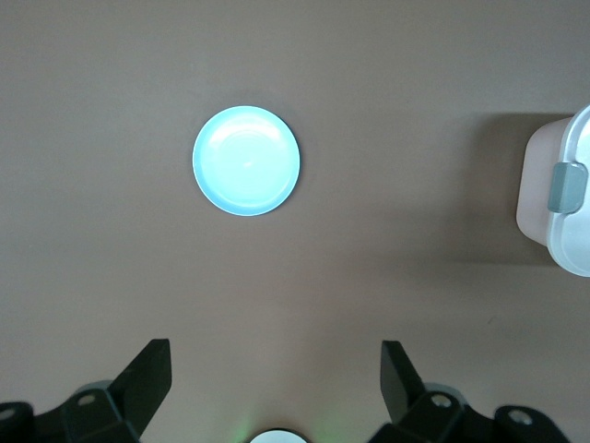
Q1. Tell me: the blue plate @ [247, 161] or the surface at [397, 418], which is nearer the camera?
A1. The surface at [397, 418]

